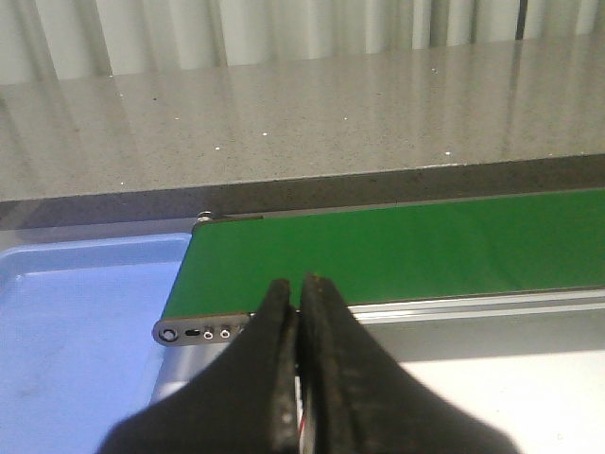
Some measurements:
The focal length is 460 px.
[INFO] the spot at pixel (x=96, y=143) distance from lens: 27.9 inches
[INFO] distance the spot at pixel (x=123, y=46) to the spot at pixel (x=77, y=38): 4.3 inches
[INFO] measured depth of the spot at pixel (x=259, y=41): 42.6 inches
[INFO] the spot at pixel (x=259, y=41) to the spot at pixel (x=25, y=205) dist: 27.1 inches
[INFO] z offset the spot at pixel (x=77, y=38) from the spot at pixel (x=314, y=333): 38.7 inches
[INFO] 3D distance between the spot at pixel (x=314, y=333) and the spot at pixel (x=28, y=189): 23.3 inches
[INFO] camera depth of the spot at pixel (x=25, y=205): 21.9 inches
